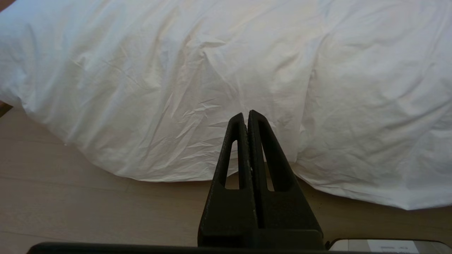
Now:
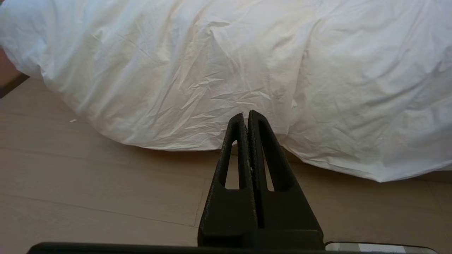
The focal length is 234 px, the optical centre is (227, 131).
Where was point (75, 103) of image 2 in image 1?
[62, 134]
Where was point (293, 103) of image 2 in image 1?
[302, 128]
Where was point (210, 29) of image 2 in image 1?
[203, 50]
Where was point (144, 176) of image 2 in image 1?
[143, 202]
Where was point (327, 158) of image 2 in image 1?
[342, 184]
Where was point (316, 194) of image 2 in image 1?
[329, 216]
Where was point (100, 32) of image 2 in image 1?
[83, 59]
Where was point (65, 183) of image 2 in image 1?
[59, 214]
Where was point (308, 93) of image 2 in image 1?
[318, 118]
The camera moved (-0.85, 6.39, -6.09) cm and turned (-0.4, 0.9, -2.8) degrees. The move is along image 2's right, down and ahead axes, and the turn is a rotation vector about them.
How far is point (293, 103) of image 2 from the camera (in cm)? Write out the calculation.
Same point in image 1: (302, 128)
Lens distortion: small
With the camera's turn undone = (302, 128) rotated by (0.4, -0.9, 2.8) degrees = (298, 130)
Shift in y = 130 - 103 = 27 px
Pixels from centre = 130 - 131 = -1 px
Depth = (focal length × move down - pixels from centre × move ahead) / shift = (234 × 6.39 - (-1) × (-6.09)) / 27 = (1495.26 - 6.09) / 27 = 1489.17 / 27 = 55.2 cm
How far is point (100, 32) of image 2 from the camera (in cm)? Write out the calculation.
Same point in image 1: (83, 59)
Lens distortion: small
With the camera's turn undone = (83, 59) rotated by (0.4, -0.9, 2.8) degrees = (81, 49)
Shift in x = 81 - 100 = -19 px
Pixels from centre = 81 - 227 = -146 px
Depth = (focal length × move right - pixels from centre × move ahead) / shift = (234 × (-0.85) - (-146) × (-6.09)) / (-19) = (-198.9 - 889.14) / (-19) = -1088.04 / (-19) = 57.3 cm
